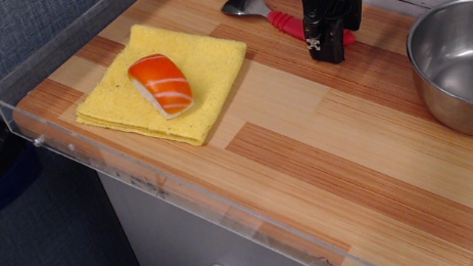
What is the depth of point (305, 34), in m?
0.48
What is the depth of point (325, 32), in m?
0.47
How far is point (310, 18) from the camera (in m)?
0.45
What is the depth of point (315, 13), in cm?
45.4
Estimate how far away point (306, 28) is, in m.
0.47
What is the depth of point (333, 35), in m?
0.47
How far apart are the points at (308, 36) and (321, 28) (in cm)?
1.6
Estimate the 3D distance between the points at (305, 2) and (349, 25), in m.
0.08
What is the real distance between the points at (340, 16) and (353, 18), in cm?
1.2
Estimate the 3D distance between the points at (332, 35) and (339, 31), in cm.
0.6
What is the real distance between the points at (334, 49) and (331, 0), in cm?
4.1
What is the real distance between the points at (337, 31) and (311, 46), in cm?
2.3
